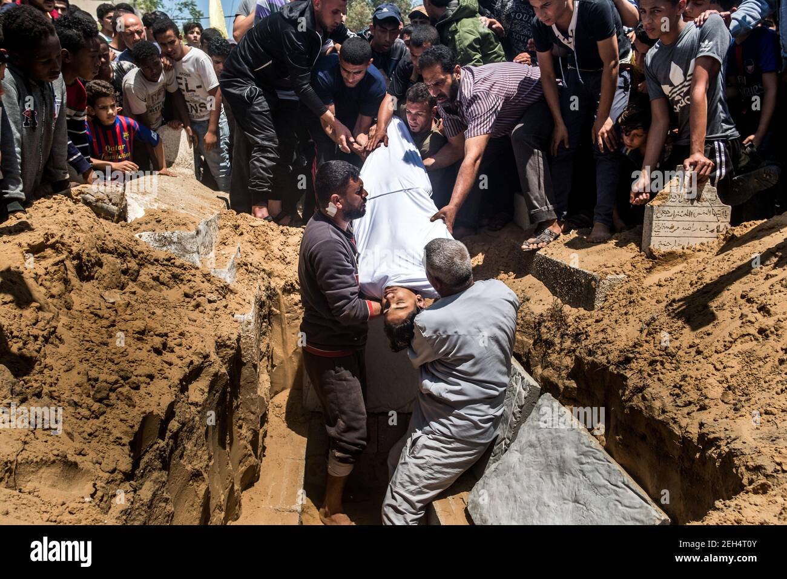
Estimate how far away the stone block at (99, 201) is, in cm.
418.8
